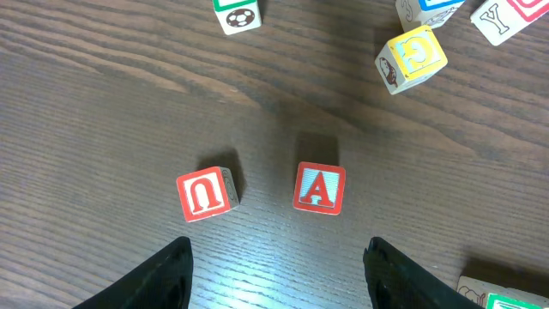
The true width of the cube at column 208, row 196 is 36 mm.
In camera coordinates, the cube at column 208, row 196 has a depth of 179 mm.
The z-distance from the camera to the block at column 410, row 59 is 179 mm.
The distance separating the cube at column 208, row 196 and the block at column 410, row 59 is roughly 157 mm.
